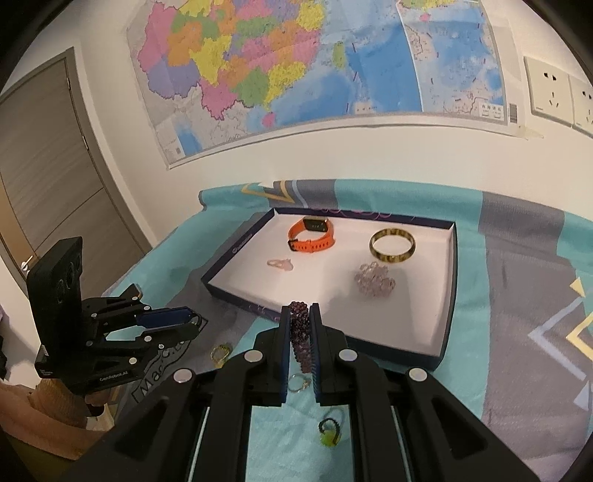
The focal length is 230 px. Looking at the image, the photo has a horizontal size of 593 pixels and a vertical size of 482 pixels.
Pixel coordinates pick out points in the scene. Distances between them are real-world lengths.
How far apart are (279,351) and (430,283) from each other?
0.678 ft

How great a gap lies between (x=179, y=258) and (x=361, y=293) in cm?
36.0

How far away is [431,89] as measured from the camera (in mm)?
207

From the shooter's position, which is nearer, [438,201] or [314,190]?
[438,201]

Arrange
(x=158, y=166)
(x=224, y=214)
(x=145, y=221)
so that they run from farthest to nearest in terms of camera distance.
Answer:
(x=145, y=221) → (x=158, y=166) → (x=224, y=214)

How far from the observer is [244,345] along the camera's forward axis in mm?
231

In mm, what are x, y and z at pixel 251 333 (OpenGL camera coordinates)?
(-53, -87, -243)

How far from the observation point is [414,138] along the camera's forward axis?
0.897ft

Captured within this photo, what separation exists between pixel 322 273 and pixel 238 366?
0.711ft

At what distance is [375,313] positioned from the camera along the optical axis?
217 mm

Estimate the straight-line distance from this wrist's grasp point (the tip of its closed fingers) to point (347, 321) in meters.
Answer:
0.107

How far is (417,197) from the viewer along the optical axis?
31.0cm

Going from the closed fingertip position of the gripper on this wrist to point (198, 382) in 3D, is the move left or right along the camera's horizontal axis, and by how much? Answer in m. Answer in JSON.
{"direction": "left", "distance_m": 0.036}

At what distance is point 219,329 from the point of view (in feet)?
0.847

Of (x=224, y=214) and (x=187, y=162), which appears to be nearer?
(x=224, y=214)

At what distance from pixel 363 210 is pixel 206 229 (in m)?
0.342

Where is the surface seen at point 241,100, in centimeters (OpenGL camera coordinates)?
(-11.6, 31.6, -37.2)

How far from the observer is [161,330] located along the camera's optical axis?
166 millimetres

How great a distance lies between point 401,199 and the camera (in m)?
0.327

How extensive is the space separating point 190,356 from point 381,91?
0.441 metres

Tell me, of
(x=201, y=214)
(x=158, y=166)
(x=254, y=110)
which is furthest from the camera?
(x=158, y=166)

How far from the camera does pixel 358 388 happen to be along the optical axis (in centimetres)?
6.1

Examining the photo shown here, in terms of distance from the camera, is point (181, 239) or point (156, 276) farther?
point (181, 239)

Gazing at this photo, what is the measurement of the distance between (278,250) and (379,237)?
0.150m

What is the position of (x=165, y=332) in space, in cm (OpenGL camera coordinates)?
(-11.8, -6.7, -16.8)

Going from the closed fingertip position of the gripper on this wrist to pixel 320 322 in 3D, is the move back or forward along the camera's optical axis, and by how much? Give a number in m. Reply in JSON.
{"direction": "back", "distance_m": 0.025}

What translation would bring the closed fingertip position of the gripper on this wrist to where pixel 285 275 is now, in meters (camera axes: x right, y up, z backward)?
(-0.017, 0.012, -0.168)
